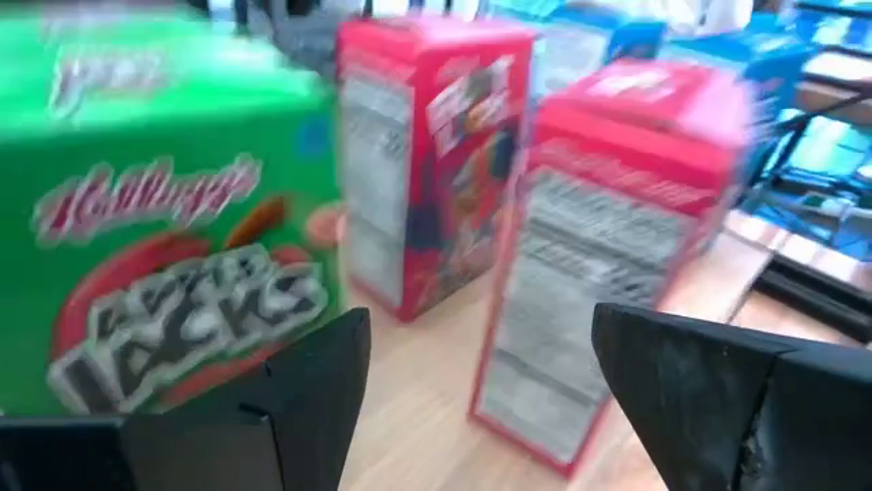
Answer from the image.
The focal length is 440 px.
The green cereal box at (168, 145) would vanish from the frame earliest under a pan in which direction, right or left?
Answer: right
The red box at (624, 182) sits toward which compass direction, west or east, if this photo was taken with the camera level and looking south?
Answer: west
